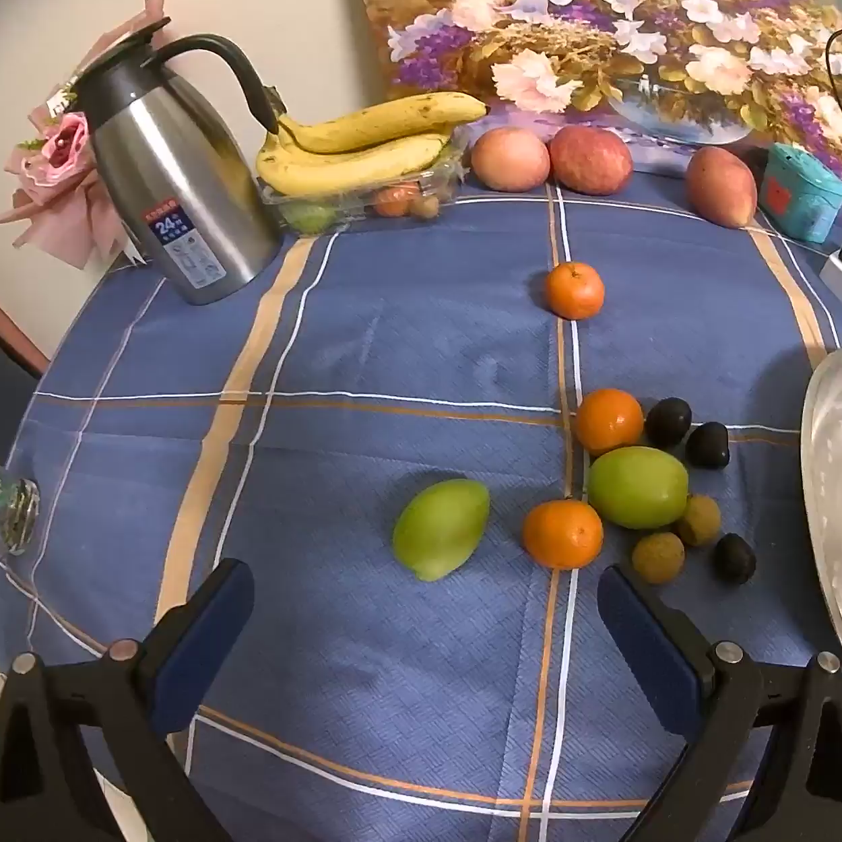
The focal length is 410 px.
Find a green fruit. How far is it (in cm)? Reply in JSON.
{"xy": [439, 530], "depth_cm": 17.5}
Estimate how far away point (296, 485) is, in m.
0.233
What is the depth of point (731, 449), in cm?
18.9
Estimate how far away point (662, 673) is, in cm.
6.5
